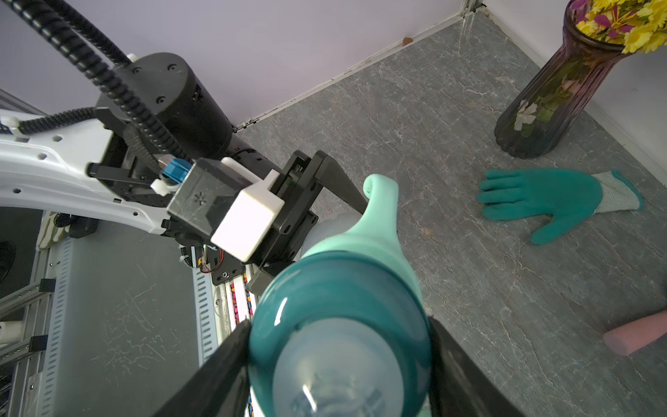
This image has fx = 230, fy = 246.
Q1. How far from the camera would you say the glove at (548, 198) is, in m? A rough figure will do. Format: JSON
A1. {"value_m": 0.39}

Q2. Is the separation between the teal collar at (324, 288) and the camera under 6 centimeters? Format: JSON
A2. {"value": false}

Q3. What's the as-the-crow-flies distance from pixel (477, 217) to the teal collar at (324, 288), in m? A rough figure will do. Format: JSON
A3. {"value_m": 0.42}

